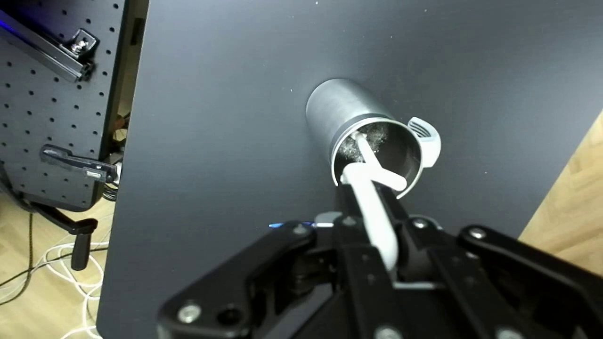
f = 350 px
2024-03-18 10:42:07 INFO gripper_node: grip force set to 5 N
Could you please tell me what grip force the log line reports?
5 N
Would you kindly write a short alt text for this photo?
A robot gripper holds a white utensil inside a metal cup on a dark table.
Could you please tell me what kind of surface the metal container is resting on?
It is resting on a dark, flat tabletop.
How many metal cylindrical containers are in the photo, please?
Just one.
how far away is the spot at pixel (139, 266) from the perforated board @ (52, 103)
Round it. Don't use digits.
Twelve inches
